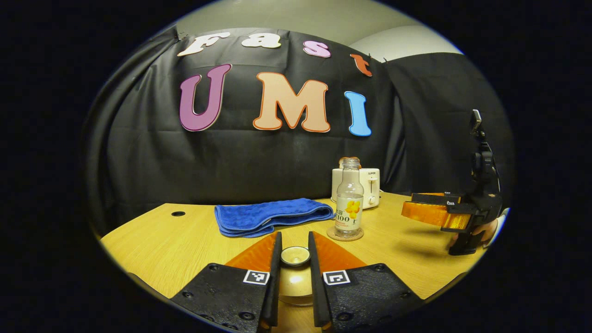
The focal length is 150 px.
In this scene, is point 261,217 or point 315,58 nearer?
point 261,217

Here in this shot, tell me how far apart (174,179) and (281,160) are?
1.603 ft

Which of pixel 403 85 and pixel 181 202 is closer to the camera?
pixel 181 202

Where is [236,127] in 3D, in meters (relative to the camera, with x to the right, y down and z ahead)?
(-0.236, -0.189, 0.540)

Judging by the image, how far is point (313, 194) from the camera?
0.66 meters

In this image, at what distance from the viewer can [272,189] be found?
611 mm

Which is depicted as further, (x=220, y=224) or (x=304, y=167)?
(x=304, y=167)

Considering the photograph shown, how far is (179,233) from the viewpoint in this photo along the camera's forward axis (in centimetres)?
24.7

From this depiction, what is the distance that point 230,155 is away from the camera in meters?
0.55

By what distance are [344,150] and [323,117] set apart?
21.0 centimetres

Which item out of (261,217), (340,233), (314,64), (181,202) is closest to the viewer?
(340,233)

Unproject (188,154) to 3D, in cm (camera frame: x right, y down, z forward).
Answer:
(-44.1, -6.8, 49.4)

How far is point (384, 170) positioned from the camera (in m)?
0.78

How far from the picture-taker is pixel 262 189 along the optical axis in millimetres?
599

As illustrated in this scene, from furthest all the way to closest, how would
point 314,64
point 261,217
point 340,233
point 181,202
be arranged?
point 314,64, point 181,202, point 261,217, point 340,233

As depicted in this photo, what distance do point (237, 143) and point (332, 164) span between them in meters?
0.44

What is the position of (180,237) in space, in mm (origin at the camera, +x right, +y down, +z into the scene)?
(-265, 181, 230)

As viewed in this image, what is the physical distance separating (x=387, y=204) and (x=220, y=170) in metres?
0.71

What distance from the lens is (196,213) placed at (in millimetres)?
414

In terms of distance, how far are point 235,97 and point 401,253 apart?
76.7 cm

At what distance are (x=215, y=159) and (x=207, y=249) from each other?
0.42 m

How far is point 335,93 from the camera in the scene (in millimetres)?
672

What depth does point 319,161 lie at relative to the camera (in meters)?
0.66
